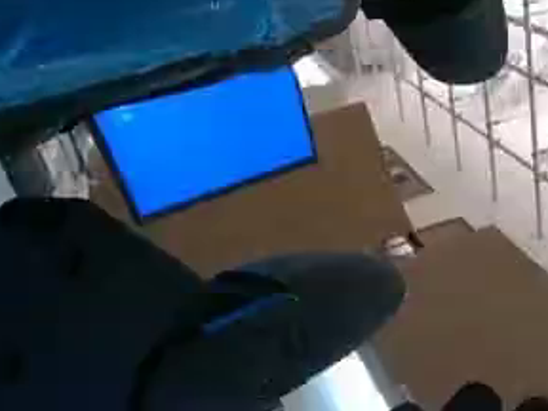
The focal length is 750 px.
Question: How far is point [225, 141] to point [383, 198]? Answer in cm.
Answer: Around 284.0 cm.

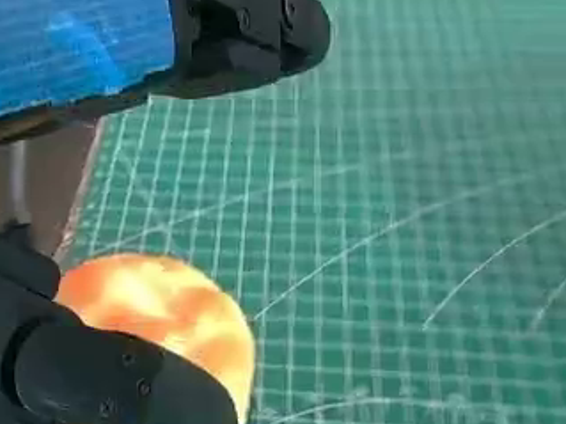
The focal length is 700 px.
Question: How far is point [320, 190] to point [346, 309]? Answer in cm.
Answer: Around 6.1 cm.

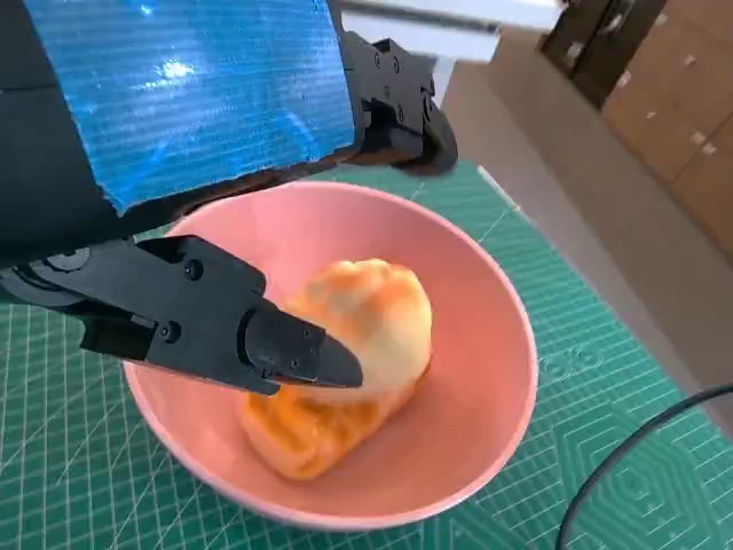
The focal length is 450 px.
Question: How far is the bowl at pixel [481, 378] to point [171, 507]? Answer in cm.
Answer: Around 17.9 cm.

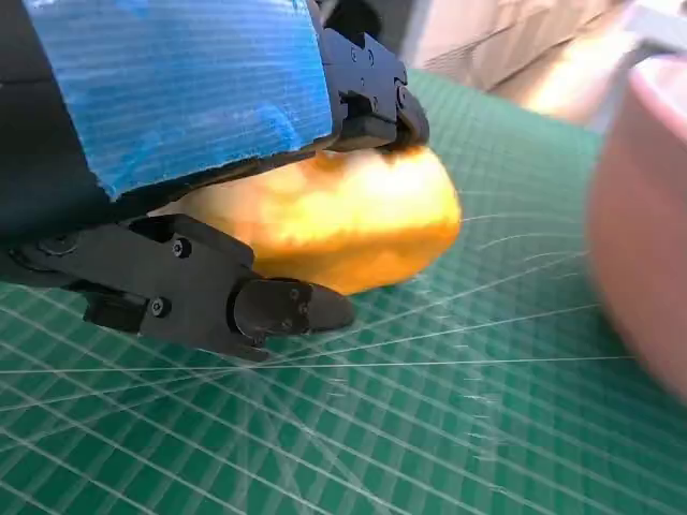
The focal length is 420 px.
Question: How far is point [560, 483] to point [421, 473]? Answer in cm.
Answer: Around 4.9 cm.

